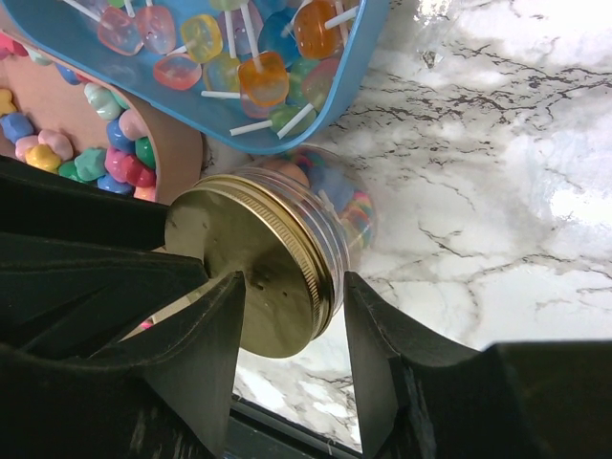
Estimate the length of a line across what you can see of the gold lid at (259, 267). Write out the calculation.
Actual size ≈ 7.3 cm
Edges: (196, 184), (313, 337)
Size in pixels = sqrt((313 - 196)^2 + (337 - 184)^2) = 193 px
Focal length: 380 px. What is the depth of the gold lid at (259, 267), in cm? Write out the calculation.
Depth = focal length * actual size / size in pixels = 380 * 7.3 / 193 = 14.4 cm
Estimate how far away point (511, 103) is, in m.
0.151
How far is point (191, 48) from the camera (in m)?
0.186
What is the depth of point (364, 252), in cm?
20.9
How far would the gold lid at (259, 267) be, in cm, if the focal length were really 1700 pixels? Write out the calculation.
Depth = focal length * actual size / size in pixels = 1700 * 7.3 / 193 = 64.3 cm
